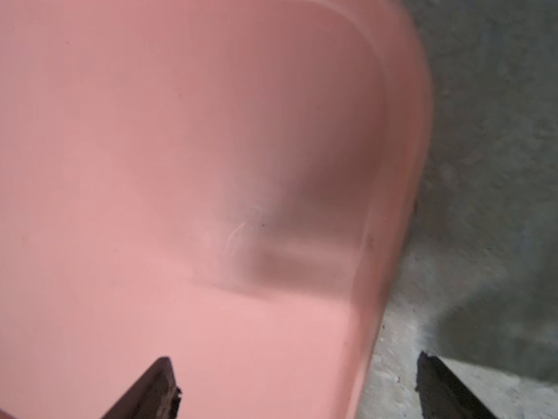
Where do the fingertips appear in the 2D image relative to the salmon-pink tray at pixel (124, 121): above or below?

below

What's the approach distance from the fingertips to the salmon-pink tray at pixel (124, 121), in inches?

approx. 1.5 in

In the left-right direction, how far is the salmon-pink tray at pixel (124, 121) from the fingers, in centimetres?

5.3 cm to the left

